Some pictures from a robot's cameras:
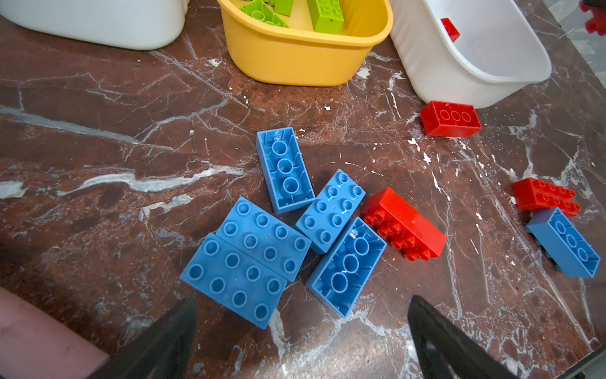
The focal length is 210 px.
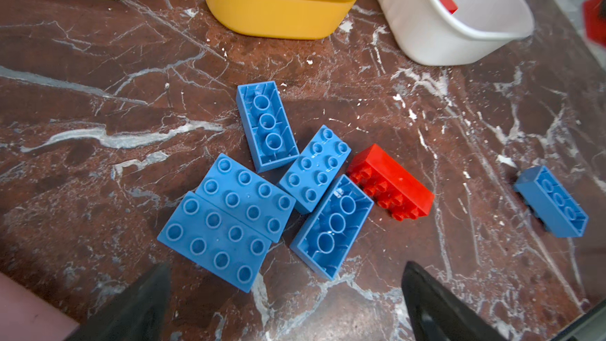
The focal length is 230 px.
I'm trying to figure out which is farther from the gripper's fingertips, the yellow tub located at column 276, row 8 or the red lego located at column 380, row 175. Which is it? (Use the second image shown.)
The yellow tub
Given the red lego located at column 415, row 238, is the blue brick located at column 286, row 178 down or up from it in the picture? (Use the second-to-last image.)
Up
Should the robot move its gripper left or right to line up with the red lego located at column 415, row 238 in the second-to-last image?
Right
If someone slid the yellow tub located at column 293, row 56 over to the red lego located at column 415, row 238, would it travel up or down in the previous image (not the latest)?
Down
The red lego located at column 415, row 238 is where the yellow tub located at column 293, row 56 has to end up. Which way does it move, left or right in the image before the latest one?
Right
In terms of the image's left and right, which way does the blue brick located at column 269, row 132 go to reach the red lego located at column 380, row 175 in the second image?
Right
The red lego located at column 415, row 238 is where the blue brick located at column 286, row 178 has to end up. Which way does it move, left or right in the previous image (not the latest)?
Right
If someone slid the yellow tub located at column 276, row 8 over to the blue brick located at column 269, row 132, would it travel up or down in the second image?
Down
